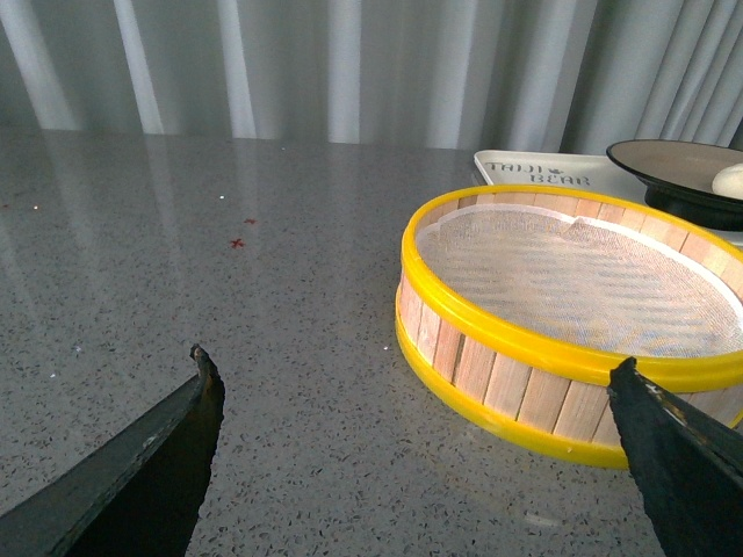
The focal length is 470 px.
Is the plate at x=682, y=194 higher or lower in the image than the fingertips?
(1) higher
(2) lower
1
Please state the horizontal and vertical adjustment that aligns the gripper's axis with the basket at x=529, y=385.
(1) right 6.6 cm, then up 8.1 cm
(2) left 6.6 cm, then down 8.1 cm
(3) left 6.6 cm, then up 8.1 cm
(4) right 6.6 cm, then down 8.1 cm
4
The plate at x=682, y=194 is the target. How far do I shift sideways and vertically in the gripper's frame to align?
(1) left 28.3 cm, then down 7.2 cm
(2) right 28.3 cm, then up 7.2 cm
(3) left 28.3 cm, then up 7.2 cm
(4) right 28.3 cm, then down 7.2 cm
4
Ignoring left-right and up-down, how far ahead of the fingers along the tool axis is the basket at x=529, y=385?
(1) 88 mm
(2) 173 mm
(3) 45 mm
1
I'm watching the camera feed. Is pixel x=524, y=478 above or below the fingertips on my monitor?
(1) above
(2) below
2
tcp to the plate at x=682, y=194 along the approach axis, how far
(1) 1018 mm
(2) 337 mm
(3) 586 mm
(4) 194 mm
2
